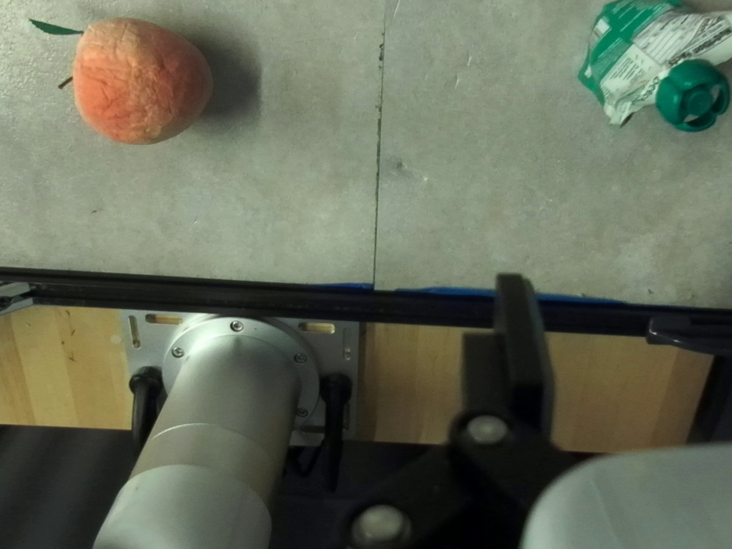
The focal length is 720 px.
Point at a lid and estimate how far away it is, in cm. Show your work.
Location: (692, 97)
Endpoints: (668, 73), (716, 117)
Size in pixels = sqrt((716 - 668)**2 + (117 - 73)**2) = 65 px
Real size ~ 3.1 cm
Distance from the camera = focal length * real size / size in pixels = 720 * 3.1 / 65 = 34.3 cm
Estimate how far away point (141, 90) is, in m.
0.409
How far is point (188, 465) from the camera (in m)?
0.429
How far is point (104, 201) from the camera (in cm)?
51.5
